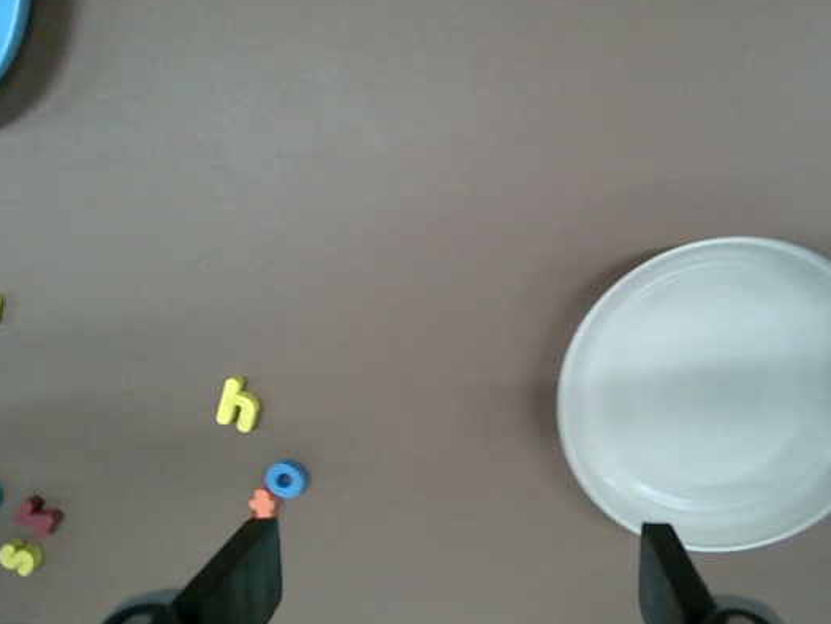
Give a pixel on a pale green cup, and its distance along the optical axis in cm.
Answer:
No pale green cup visible
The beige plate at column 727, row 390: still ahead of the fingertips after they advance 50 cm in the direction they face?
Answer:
No
